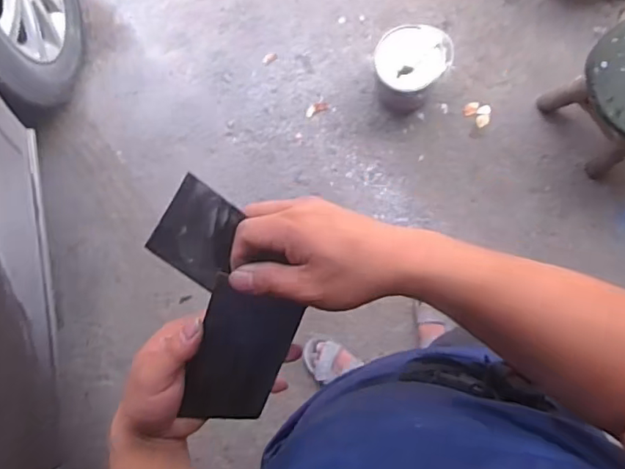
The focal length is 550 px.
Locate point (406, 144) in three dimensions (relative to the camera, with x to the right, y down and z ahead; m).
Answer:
(0.245, -0.235, 1.447)

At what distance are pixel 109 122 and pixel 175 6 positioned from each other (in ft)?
1.251

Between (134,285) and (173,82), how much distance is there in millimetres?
573

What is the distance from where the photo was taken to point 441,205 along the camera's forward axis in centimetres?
143.1

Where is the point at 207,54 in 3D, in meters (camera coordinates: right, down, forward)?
(-0.292, -0.502, 1.538)

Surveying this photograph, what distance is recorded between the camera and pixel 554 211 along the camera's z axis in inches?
55.71

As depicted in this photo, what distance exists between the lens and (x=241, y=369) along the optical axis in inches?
17.13

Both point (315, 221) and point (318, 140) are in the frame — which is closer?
point (315, 221)

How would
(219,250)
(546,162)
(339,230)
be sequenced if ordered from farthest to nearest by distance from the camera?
1. (546,162)
2. (219,250)
3. (339,230)

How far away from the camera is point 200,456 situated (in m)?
1.429

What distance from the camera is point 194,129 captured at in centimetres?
151.0

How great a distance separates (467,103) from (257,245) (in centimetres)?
119.5

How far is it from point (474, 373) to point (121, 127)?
1313 mm

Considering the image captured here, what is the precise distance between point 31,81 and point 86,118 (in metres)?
0.249

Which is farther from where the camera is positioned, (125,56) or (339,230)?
(125,56)

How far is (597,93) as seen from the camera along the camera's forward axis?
1166 millimetres

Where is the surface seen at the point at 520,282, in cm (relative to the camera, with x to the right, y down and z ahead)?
(13.3, 3.1, 35.3)

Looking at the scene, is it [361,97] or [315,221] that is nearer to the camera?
[315,221]

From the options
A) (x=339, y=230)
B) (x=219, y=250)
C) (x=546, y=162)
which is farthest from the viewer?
(x=546, y=162)

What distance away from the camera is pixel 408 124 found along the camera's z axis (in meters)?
1.451

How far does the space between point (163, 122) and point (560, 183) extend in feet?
3.491

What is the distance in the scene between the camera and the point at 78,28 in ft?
4.959

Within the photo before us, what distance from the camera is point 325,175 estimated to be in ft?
4.782
